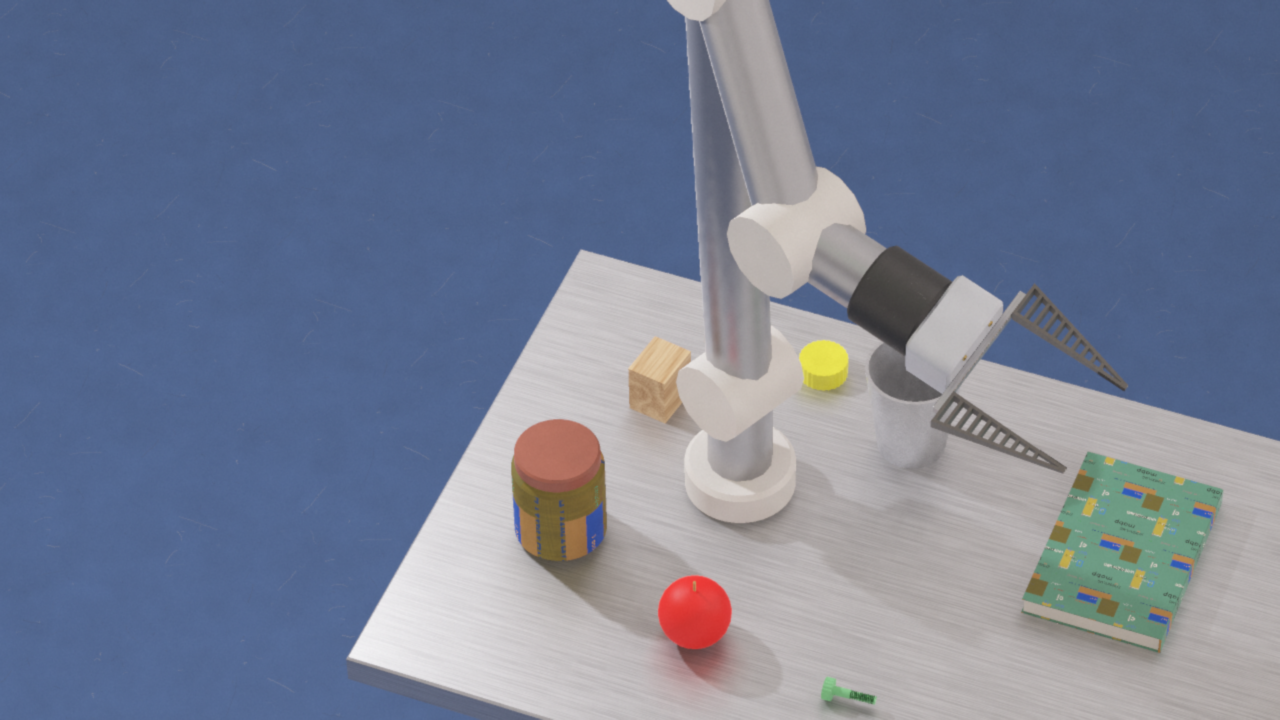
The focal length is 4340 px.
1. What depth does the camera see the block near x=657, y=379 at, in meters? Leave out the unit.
3.78
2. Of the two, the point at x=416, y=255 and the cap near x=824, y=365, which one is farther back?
point at x=416, y=255
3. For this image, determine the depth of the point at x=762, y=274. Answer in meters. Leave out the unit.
3.35
